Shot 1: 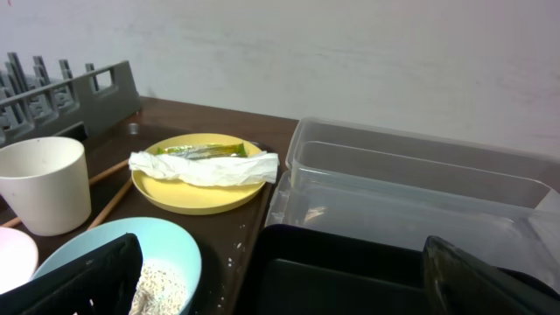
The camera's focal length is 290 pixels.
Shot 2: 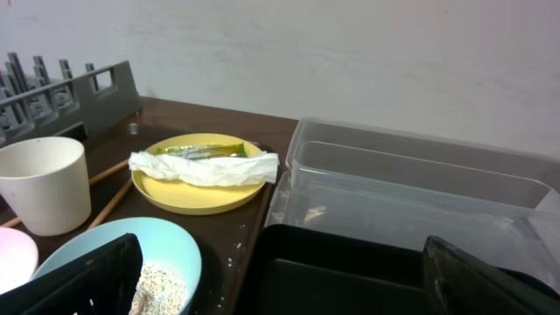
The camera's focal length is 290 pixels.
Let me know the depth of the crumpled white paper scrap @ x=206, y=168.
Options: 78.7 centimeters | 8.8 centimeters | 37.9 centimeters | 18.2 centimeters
37.9 centimeters
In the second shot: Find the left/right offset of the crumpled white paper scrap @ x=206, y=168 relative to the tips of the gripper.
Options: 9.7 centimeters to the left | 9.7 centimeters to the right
9.7 centimeters to the left
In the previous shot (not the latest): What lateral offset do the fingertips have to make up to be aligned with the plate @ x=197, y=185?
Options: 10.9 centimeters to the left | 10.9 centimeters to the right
10.9 centimeters to the left
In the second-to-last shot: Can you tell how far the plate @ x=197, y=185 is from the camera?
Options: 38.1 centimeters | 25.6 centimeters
38.1 centimeters
